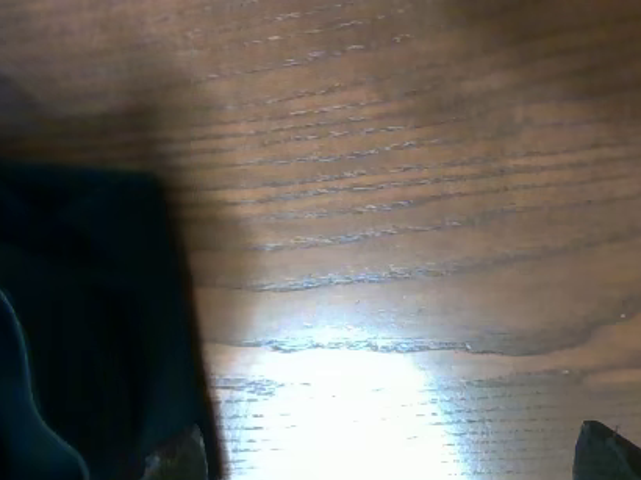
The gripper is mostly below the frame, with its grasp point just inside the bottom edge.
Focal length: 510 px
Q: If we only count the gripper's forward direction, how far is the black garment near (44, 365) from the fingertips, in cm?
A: 5.6 cm
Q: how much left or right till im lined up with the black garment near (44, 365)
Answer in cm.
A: Left by 10.4 cm
